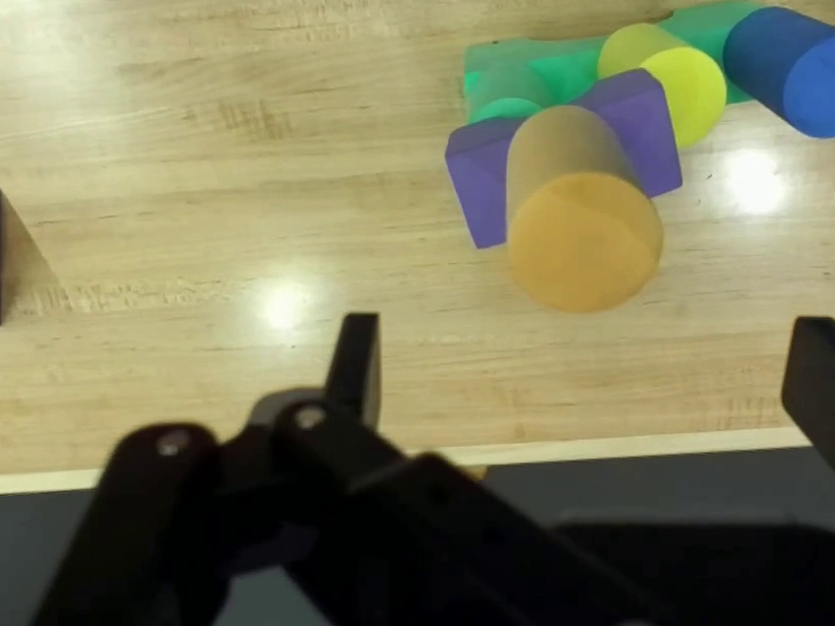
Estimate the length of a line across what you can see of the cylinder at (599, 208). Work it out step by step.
Real span ≈ 3.5 cm
Endpoints: (507, 210), (655, 208)
Apparent span = √((655 − 507)² + (210 − 208)²) = 148 px
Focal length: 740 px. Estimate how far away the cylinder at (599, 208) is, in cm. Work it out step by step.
Distance from the camera = focal length × real span / apparent span = 740 × 3.5 / 148 = 17.5 cm
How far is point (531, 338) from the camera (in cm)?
49.4
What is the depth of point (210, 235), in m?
0.471
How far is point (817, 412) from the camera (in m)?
0.148
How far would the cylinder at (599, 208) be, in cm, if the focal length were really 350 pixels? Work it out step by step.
Distance from the camera = focal length × real span / apparent span = 350 × 3.5 / 148 = 8.3 cm
